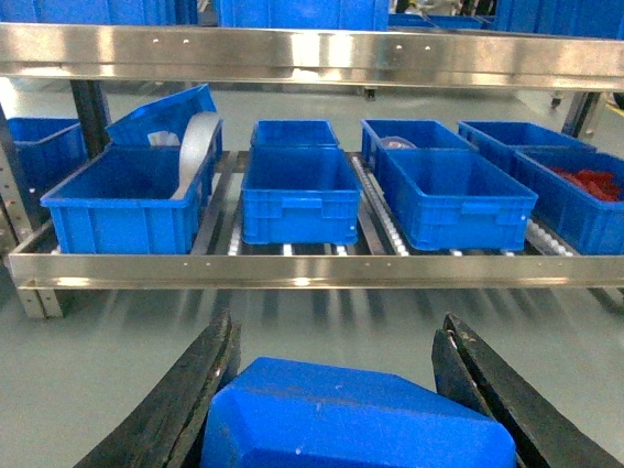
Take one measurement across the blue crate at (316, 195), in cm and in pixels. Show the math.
Physical size ≈ 30.4 cm
Endpoints: (243, 195), (360, 195)
Apparent size = 360 - 243 = 117 px
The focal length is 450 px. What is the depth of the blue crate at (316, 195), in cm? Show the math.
Depth = focal length · physical size / apparent size = 450 · 30.4 / 117 = 116.9 cm
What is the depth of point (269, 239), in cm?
123.3
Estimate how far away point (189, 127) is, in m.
1.492
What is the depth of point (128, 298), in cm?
154.2
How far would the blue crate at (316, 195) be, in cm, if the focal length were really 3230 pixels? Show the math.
Depth = focal length · physical size / apparent size = 3230 · 30.4 / 117 = 839.2 cm
